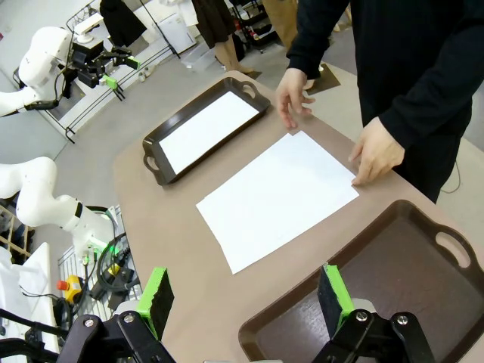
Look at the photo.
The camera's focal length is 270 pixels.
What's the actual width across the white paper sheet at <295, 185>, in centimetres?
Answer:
32cm
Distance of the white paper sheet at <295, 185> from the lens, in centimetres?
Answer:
The camera is 59cm from the white paper sheet at <295, 185>.
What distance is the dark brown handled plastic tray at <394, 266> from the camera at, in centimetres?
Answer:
Maybe 40cm.
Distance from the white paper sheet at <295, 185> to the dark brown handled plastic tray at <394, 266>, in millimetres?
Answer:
Looks like 271mm.
